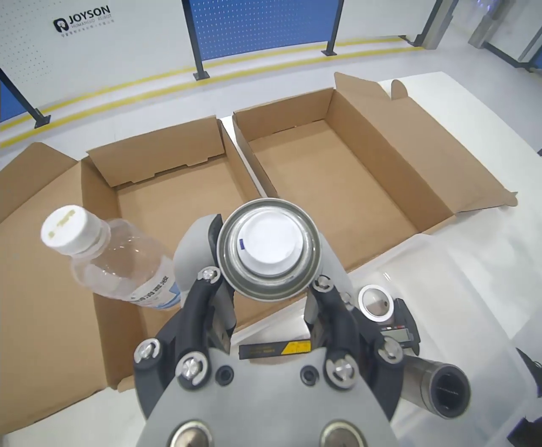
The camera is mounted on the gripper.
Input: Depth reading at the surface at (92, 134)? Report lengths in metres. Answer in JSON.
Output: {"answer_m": 1.50}
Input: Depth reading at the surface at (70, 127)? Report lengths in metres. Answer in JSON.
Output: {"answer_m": 1.54}
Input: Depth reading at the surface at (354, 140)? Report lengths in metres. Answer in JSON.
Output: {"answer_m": 0.39}
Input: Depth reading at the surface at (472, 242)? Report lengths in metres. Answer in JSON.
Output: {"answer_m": 0.33}
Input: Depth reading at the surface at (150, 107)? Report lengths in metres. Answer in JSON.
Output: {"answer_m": 1.66}
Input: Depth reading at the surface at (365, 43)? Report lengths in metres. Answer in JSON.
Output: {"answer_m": 2.21}
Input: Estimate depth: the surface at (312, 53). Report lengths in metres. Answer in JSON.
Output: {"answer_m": 2.09}
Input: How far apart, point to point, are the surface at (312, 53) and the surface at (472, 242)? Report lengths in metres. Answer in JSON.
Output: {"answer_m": 2.62}
